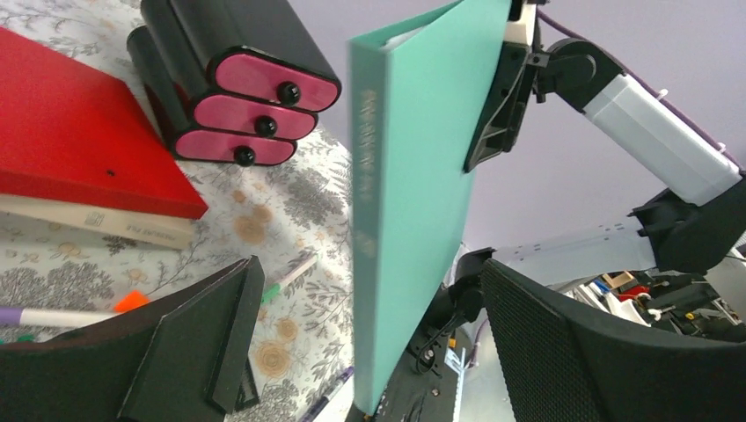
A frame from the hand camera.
What is the projected distance from the fingertips to the stiff red folder along the approach direction? Report lengths in centimetres. No need to be exact. Just the number.

17

Tell me the sideways distance I'd have to cover to line up with the stiff red folder. Report lengths in centimetres. No need to be exact.

left by 26

